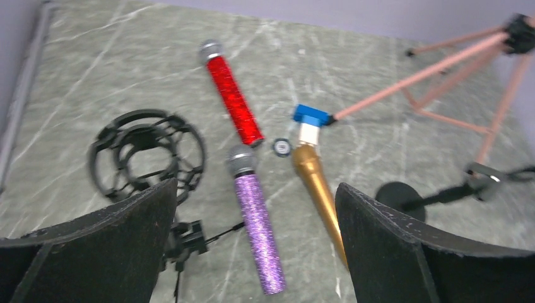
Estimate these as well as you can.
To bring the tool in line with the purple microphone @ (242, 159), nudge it left.
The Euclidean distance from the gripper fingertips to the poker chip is 0.379 meters.
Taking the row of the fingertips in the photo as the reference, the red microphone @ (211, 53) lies above it.
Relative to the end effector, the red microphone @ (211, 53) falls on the left.
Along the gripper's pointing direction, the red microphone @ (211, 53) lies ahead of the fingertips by 0.391 meters.
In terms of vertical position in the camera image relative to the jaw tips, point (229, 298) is further down.
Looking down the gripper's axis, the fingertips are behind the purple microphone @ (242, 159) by 0.193 meters.
